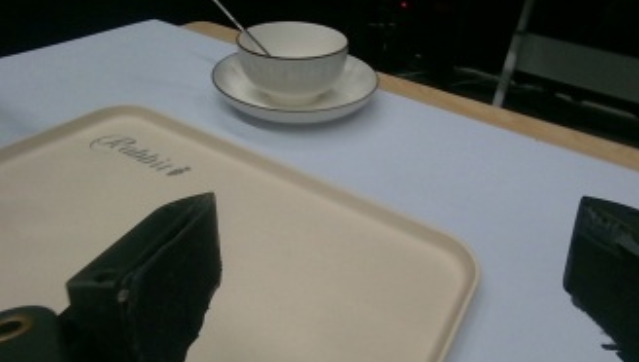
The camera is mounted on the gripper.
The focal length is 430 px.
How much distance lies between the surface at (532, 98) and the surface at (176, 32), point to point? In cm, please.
Approximately 183.5 cm.
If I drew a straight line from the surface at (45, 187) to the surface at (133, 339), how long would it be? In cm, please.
33.4 cm
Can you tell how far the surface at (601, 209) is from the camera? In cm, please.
About 7.6 cm.
